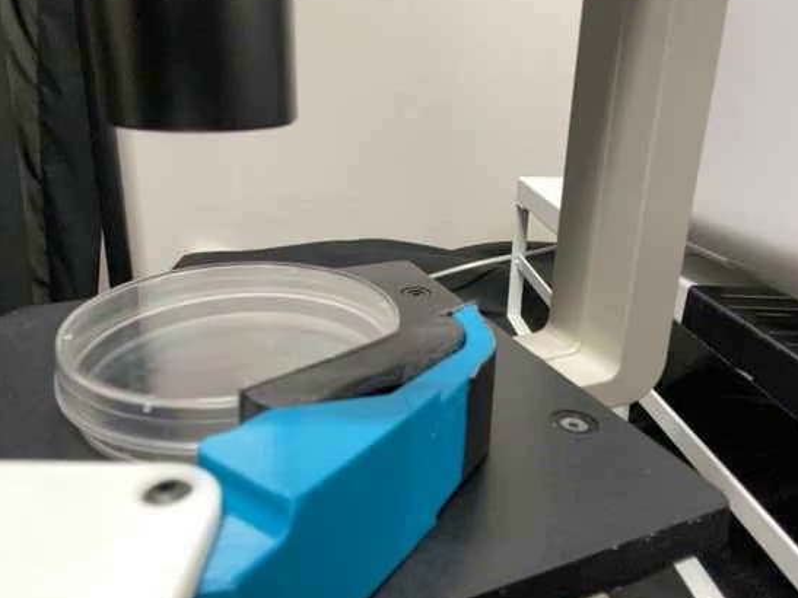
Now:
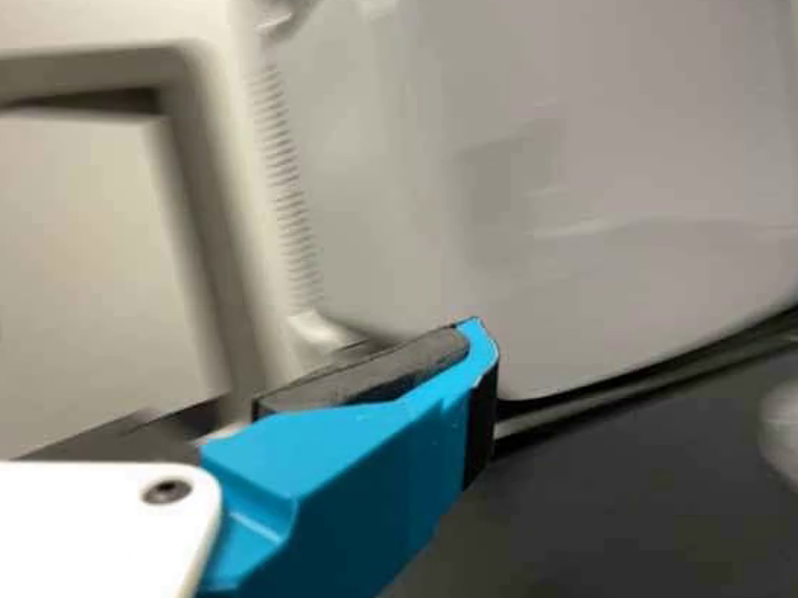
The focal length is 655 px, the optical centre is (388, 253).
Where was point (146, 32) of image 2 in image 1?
out of view
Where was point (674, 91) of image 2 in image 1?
out of view
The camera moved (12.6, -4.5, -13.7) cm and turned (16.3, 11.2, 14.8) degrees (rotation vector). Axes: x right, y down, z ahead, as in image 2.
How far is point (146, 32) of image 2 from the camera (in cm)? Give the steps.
Match in image 1: out of view, so can't triangulate
Depth: about 47.4 cm
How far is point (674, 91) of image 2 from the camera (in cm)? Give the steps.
Match in image 1: out of view, so can't triangulate
Depth: about 33.7 cm
